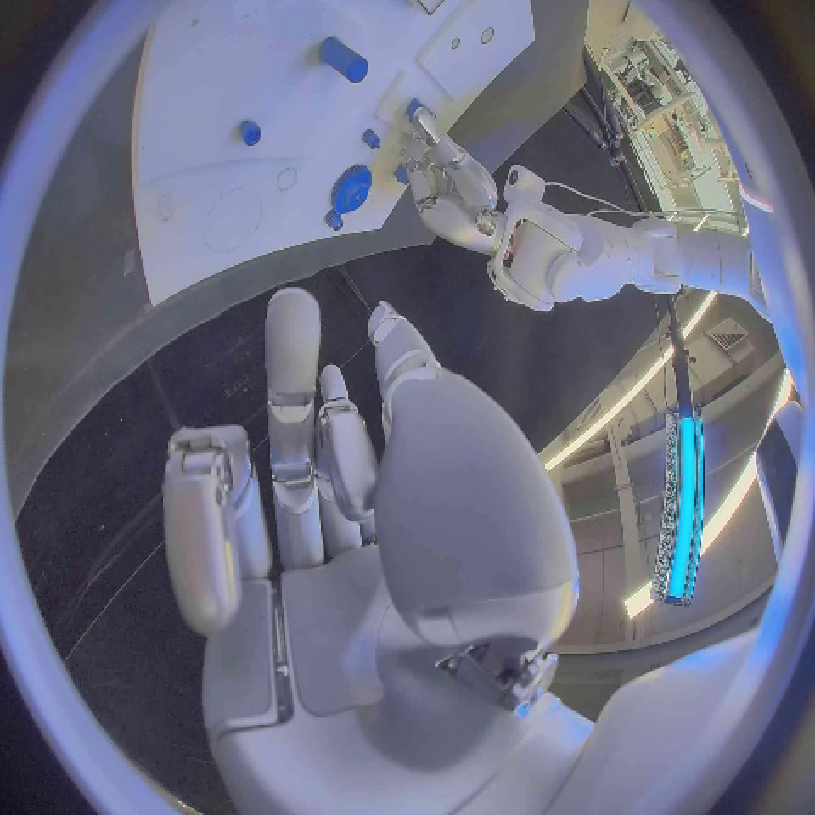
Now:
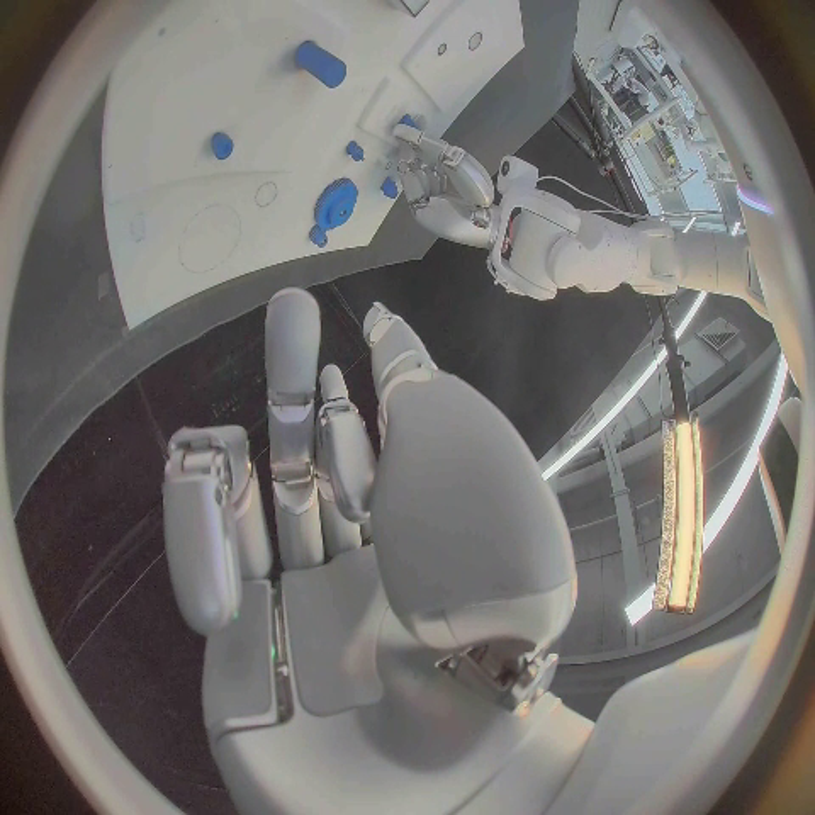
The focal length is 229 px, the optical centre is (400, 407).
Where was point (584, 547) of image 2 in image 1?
[587, 539]
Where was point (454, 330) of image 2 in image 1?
[462, 315]
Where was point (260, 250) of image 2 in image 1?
[279, 232]
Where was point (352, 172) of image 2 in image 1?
[367, 159]
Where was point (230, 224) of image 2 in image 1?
[252, 207]
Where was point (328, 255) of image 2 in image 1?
[342, 238]
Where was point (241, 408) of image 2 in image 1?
[253, 388]
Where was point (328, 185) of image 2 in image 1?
[345, 171]
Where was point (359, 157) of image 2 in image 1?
[374, 144]
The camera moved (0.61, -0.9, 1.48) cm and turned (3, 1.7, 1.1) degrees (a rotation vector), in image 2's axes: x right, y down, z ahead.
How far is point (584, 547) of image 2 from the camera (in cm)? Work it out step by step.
In image 1: (587, 539)
Lens distortion: too large to triangulate
Depth ~ 206.0 cm
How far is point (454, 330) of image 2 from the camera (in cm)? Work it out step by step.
In image 1: (462, 315)
Lens distortion: too large to triangulate
Depth ~ 97.6 cm
